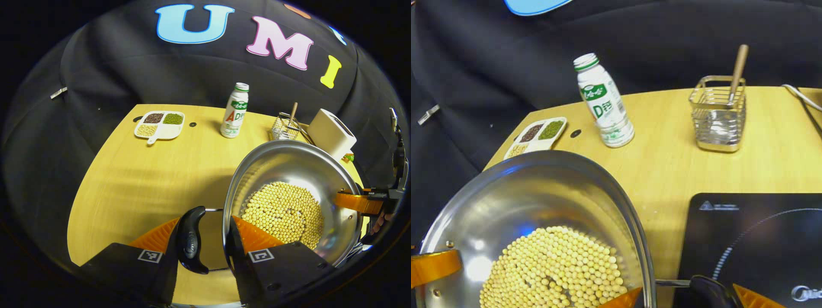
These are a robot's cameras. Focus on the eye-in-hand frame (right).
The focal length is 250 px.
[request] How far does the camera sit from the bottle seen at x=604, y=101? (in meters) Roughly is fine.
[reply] The depth is 0.41 m.
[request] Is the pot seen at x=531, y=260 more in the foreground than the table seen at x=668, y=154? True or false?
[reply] true
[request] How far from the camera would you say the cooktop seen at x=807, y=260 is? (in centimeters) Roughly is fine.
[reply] About 16 cm from the camera.
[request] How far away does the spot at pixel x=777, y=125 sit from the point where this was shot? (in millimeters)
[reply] About 373 mm.
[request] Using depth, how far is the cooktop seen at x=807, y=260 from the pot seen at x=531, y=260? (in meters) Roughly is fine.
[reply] They're about 0.27 m apart.
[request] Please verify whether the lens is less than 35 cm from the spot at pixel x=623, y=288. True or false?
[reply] true
